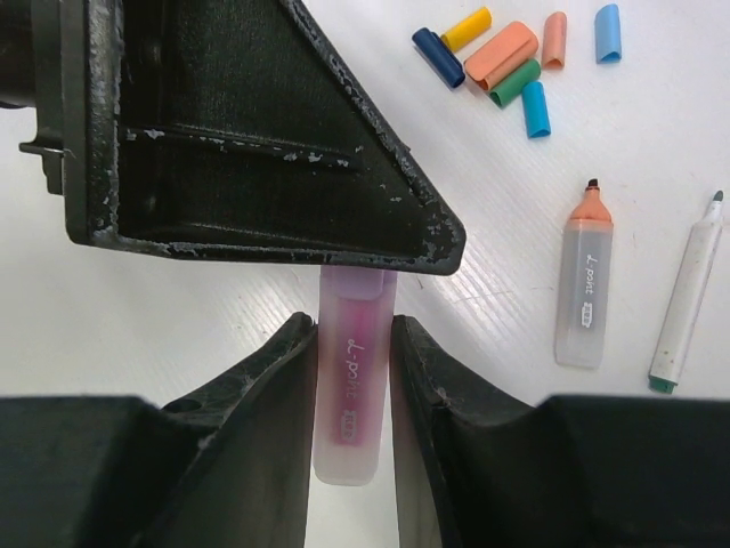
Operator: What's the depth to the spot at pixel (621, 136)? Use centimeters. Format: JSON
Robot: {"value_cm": 25.3}
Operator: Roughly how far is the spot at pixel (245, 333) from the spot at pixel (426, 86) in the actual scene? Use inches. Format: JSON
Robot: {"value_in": 7.6}
